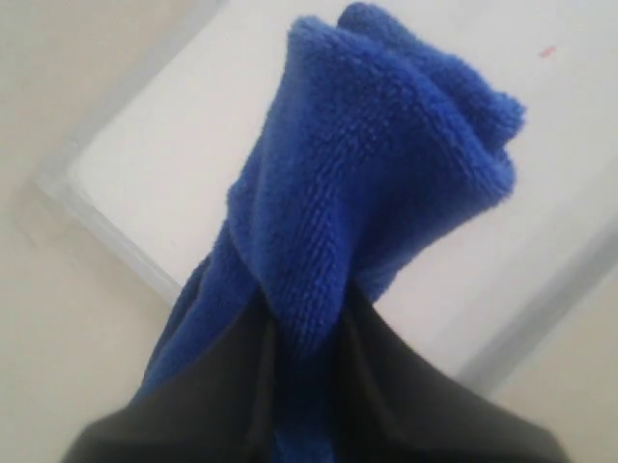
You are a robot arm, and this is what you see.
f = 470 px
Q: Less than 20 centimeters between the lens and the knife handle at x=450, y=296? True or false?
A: I don't see a knife handle.
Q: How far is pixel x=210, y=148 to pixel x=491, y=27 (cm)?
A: 19.0 centimeters
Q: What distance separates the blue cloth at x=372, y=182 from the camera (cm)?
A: 10.0 centimeters
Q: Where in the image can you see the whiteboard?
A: x=154, y=164
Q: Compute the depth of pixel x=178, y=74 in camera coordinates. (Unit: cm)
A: 30.5 centimeters
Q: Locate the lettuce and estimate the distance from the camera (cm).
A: I can't spot any lettuce.
